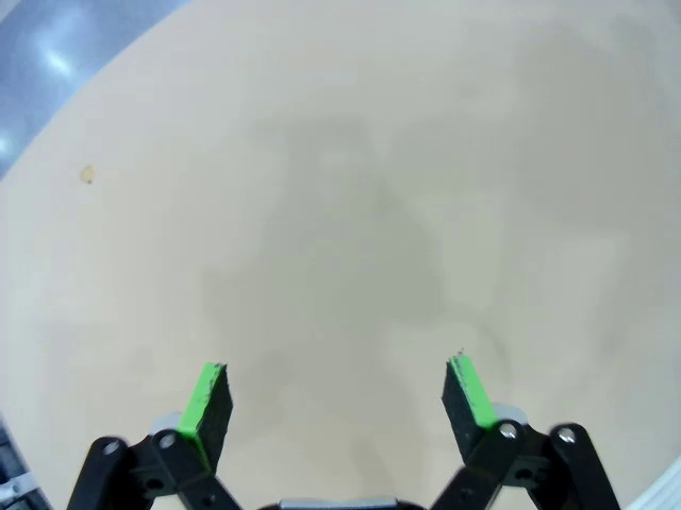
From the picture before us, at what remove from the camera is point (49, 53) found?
126.1cm

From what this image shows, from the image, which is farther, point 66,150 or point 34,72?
point 34,72

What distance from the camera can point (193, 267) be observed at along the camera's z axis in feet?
0.848

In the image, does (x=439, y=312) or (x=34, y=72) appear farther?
(x=34, y=72)

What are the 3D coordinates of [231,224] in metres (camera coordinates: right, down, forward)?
(-0.074, -0.025, 0.258)

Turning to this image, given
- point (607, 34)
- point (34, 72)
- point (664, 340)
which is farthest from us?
point (34, 72)

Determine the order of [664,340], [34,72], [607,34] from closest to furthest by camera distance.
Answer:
[664,340], [607,34], [34,72]

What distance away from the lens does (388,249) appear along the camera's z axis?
9.69 inches

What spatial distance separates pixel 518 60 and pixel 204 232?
272mm

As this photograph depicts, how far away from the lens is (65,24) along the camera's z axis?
127.2 cm

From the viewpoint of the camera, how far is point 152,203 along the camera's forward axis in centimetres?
26.7

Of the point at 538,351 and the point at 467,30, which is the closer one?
the point at 538,351

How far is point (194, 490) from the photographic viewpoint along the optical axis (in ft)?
0.246

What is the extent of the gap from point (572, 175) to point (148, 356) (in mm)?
337

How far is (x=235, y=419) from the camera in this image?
9.67 inches

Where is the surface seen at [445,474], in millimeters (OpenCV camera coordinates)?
(72, 145, 228)

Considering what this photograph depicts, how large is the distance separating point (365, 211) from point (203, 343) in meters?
0.143

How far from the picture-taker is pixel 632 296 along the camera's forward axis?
224mm

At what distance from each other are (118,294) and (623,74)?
17.93 inches

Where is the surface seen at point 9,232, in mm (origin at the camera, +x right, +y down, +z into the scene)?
(-332, -30, 284)

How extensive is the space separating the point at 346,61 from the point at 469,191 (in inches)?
5.24

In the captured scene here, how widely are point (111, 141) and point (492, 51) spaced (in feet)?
1.048

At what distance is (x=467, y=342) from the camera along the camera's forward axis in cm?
23.5
